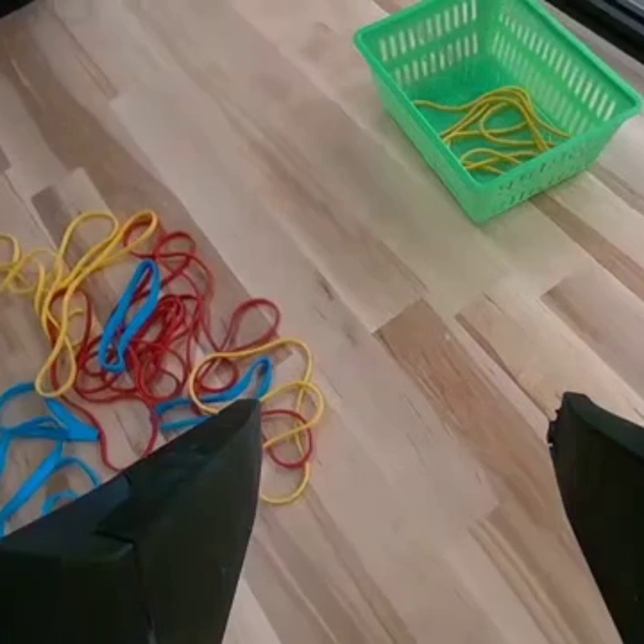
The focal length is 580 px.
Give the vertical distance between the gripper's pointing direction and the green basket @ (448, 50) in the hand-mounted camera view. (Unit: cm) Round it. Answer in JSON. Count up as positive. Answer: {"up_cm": 9}
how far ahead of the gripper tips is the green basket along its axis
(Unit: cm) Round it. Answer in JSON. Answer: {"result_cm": 36}
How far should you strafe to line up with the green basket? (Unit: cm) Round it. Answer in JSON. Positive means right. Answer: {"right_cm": 5}
